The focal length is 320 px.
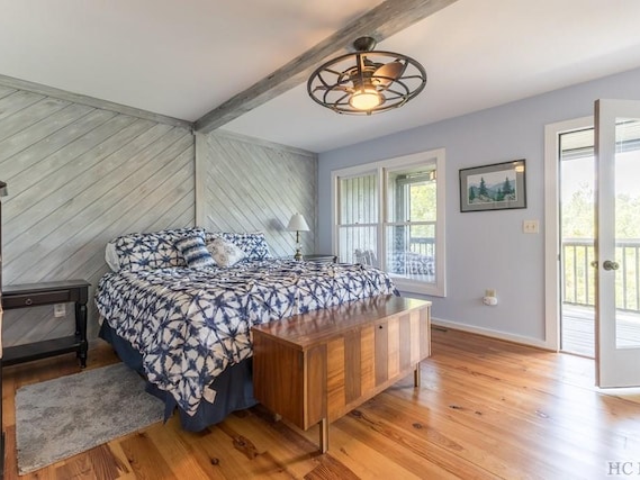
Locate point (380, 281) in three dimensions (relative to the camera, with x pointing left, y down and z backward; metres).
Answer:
(-0.50, 0.35, -2.67)

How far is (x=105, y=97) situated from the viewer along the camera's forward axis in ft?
10.0

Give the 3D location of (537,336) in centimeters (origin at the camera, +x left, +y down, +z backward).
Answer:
(-204, 91, -303)

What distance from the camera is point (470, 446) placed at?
161cm

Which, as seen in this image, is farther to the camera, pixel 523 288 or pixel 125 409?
pixel 523 288

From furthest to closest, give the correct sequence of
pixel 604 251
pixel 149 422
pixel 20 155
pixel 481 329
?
pixel 481 329, pixel 20 155, pixel 604 251, pixel 149 422

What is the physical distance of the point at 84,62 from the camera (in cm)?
243

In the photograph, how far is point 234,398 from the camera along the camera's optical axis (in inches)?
70.2

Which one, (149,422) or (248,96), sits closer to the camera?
(149,422)

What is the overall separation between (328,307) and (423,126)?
108 inches

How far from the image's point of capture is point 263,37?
215 cm

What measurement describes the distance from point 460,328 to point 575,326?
139 centimetres

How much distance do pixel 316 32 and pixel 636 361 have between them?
3058mm

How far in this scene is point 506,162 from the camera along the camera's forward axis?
3.22 m

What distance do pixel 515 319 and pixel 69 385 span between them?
3.81 meters

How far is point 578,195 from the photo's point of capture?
14.9 ft

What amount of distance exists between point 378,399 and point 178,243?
229 centimetres

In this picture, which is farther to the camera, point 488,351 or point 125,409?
point 488,351

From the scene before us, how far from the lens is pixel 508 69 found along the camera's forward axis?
2550 mm

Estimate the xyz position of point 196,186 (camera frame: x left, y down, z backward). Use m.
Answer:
(1.45, -0.63, -3.79)

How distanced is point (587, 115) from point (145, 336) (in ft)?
12.4

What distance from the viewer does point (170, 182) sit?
3611mm

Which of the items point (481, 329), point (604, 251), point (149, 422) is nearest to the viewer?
point (149, 422)
